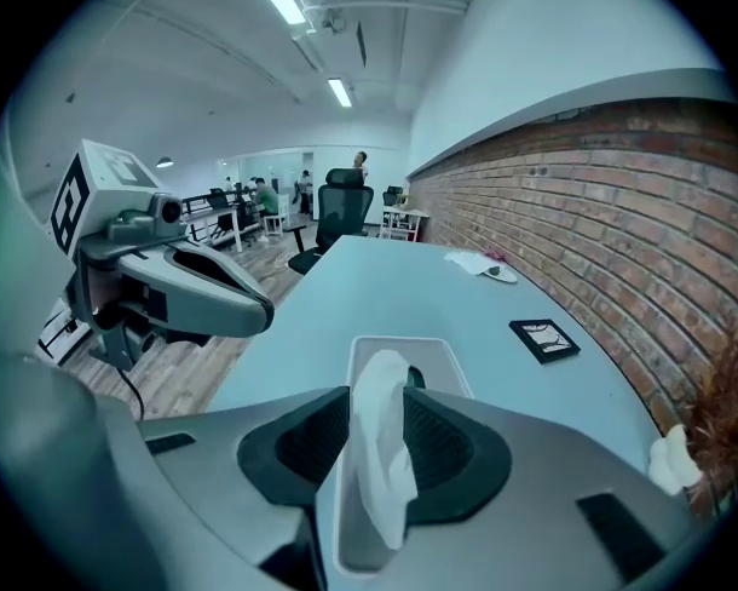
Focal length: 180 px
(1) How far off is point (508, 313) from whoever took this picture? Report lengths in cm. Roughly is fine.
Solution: around 38 centimeters
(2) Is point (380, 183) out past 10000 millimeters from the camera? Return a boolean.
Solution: false
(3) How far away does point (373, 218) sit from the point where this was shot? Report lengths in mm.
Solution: around 4462 millimeters
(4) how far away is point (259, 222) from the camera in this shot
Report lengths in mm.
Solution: around 3420 millimeters
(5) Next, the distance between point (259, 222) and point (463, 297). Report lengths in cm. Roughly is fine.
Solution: around 424 centimeters
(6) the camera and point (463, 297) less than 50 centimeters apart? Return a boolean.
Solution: true
